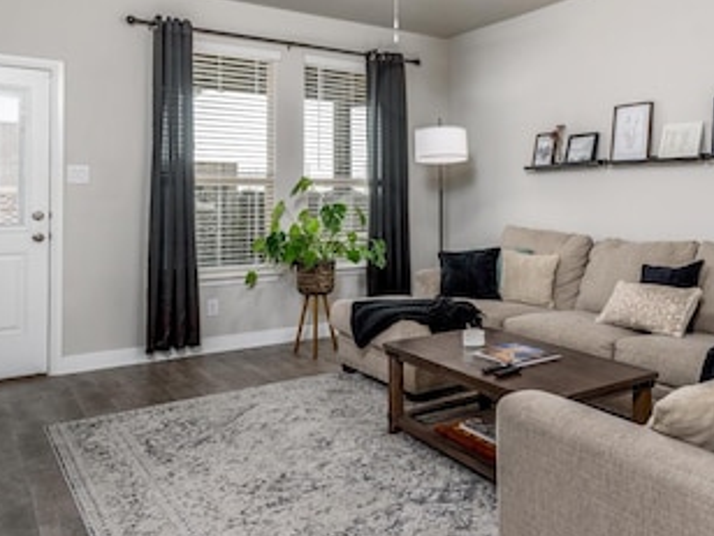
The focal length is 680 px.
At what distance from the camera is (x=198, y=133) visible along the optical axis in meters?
5.29

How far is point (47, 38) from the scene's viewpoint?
4.81 m

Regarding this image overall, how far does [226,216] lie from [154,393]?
1525mm

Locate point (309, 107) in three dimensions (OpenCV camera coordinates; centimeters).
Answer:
(-36, -130, 564)

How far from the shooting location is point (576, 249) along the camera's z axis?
4456 millimetres

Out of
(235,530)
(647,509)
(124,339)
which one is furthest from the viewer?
(124,339)

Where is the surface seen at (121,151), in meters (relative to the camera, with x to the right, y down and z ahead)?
(-1.56, -0.82, 5.07)

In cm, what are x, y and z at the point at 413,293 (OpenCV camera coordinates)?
(46, 19, 531)

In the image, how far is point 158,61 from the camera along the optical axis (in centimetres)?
497

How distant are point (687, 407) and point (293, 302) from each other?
454cm

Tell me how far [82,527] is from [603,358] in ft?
6.94

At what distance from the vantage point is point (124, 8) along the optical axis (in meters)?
4.97

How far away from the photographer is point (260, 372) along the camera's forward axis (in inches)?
189

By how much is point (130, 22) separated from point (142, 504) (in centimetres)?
334

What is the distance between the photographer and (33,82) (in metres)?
4.88

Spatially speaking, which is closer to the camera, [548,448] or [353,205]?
[548,448]

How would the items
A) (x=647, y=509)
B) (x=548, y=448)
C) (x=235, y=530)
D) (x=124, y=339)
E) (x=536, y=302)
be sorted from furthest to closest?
(x=124, y=339)
(x=536, y=302)
(x=235, y=530)
(x=548, y=448)
(x=647, y=509)

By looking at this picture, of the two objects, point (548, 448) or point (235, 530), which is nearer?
point (548, 448)

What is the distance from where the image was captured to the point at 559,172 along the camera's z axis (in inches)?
194

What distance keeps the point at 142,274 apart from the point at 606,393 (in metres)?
3.62

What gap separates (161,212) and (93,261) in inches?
20.9

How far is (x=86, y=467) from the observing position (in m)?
3.34

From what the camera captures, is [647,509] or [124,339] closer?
[647,509]
